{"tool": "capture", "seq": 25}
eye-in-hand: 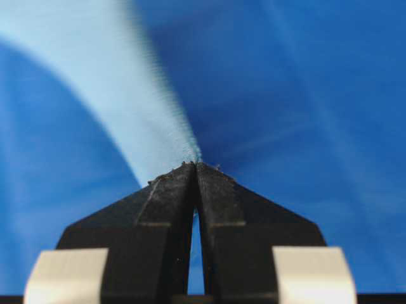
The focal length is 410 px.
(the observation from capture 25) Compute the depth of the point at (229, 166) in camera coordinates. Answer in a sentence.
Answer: It's about 35.9 centimetres away.
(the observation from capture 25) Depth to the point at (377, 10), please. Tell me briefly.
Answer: 39.7 centimetres or so.
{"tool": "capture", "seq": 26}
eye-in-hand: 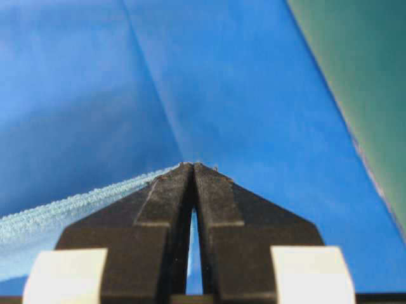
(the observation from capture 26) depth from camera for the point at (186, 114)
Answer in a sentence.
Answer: The camera is 36.3 centimetres from the point at (186, 114).
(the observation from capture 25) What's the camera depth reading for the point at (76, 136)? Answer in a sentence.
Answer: I'd estimate 36.7 centimetres.
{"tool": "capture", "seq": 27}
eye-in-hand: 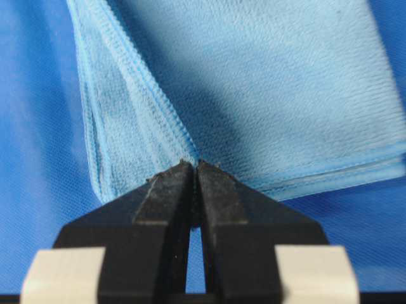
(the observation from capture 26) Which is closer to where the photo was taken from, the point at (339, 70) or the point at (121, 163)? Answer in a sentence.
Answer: That would be the point at (121, 163).
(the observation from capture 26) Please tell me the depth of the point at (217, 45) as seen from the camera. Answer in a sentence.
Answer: It's roughly 39.2 centimetres from the lens.
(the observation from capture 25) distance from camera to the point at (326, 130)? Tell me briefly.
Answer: Maybe 36.0 centimetres.
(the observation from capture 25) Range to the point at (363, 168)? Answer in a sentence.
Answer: I'd estimate 34.4 centimetres.
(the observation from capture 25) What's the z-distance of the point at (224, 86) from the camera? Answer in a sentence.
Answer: I'd estimate 38.6 centimetres.
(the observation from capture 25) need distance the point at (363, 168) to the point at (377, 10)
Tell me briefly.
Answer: roughly 16.4 centimetres
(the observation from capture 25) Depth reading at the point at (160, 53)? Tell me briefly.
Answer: 40.3 centimetres or so.
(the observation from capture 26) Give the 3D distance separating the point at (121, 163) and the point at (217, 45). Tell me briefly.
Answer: Around 14.7 centimetres, point to point.
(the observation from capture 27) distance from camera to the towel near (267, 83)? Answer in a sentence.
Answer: It's roughly 18.5 centimetres from the lens.
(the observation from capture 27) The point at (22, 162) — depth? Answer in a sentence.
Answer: It's about 20.7 centimetres away.
